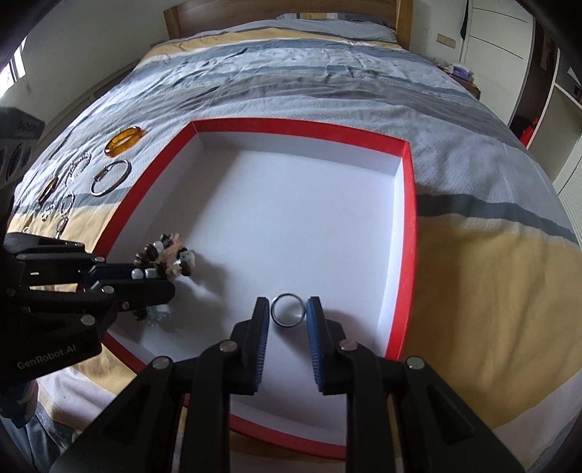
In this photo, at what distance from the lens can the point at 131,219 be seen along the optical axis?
15.2cm

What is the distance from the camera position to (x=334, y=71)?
14.44 inches

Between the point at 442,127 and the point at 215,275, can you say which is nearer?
the point at 215,275

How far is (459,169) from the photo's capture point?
176mm

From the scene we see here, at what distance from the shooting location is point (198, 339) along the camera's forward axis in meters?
0.124

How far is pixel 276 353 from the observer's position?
119mm

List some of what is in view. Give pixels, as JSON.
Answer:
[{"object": "silver ring", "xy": [287, 310]}, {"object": "amber bangle", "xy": [124, 141]}]

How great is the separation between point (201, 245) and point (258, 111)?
0.202 m

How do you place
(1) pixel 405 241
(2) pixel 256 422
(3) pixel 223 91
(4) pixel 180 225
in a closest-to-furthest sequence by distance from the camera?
(2) pixel 256 422
(1) pixel 405 241
(4) pixel 180 225
(3) pixel 223 91

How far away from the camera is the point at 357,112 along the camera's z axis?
0.232m

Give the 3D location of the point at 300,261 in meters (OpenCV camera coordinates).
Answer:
(0.008, 0.011, 0.146)

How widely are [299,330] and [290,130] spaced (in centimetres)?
15.6

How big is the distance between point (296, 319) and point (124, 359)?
10.6 centimetres

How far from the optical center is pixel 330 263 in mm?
143

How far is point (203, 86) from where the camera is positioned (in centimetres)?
37.1

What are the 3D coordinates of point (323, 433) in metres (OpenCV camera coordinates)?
(0.019, 0.103, 0.088)

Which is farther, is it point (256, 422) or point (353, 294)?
point (353, 294)

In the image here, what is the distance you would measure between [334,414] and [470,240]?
0.526 feet
